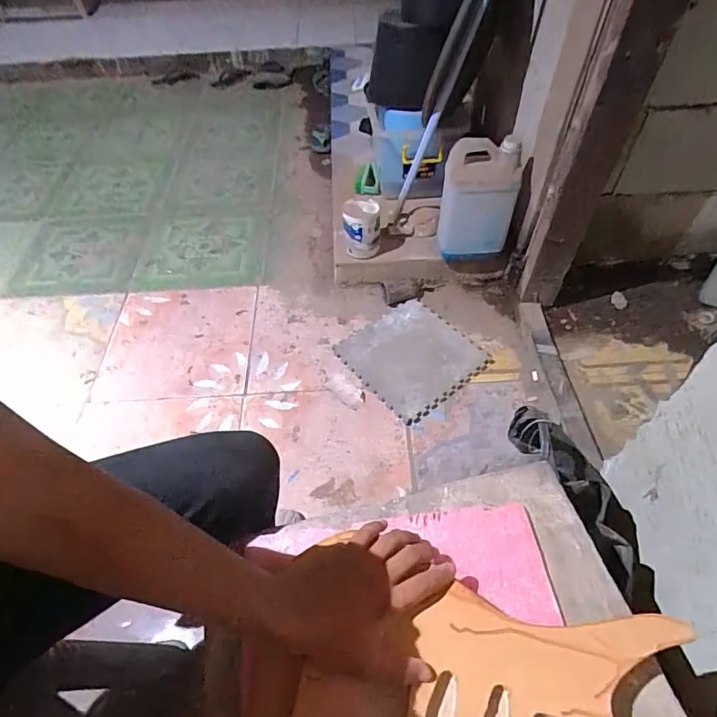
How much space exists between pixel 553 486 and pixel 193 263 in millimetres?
1286

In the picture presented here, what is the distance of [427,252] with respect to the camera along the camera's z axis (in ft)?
4.34

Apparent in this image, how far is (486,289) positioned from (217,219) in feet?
2.96

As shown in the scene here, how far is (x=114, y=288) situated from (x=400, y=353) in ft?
2.89

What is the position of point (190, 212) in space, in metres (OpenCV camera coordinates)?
(-0.571, -0.497, 1.592)

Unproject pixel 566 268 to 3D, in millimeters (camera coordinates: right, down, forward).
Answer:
(545, -237, 1226)

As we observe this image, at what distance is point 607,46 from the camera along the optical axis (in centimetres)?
79.7

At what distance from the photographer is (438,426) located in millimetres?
1106

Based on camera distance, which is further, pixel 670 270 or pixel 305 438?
pixel 670 270

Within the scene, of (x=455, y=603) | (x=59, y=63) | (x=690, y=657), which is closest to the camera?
(x=455, y=603)

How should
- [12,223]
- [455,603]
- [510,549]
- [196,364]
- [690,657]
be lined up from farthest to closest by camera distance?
1. [12,223]
2. [196,364]
3. [690,657]
4. [510,549]
5. [455,603]

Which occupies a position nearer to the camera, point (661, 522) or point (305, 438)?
point (661, 522)

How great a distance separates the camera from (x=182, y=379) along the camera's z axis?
118.8 centimetres

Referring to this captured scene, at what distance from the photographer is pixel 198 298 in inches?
54.42

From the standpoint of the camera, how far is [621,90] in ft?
2.89

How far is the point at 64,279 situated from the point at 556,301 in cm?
144.2

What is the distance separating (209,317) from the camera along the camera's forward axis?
132.9 centimetres

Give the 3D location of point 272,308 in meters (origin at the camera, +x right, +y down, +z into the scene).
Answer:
(-0.247, -0.144, 1.348)

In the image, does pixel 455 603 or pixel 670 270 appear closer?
pixel 455 603

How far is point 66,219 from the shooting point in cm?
158.1

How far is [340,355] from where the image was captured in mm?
1220

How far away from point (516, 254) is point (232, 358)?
0.81 metres

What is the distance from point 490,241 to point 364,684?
1.08m
